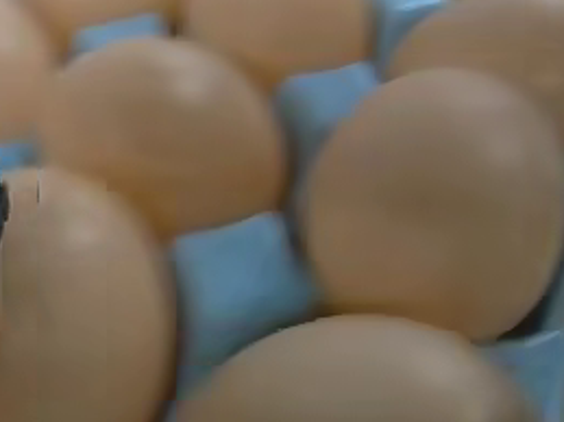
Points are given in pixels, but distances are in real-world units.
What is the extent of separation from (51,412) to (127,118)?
0.050 m

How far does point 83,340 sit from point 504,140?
6.5cm

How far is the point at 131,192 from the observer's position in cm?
13.4

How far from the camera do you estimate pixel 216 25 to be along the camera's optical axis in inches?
7.07

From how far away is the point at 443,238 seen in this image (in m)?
0.121

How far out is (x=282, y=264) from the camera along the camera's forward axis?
13.1cm

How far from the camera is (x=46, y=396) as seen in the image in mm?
106

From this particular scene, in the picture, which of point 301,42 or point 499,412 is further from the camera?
point 301,42

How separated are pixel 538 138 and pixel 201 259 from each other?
5.3cm

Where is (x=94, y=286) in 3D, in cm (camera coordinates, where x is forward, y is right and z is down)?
(11.1, -2.4, 1.0)

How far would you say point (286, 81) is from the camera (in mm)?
172

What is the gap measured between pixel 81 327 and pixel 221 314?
22 mm

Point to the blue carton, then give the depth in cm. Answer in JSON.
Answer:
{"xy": [234, 275], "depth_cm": 12.8}

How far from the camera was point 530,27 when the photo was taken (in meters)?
0.155

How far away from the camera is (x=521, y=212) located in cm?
12.3

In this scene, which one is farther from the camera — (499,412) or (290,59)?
(290,59)

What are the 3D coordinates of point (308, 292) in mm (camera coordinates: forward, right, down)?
(130, 4, 12)

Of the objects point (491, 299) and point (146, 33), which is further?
point (146, 33)
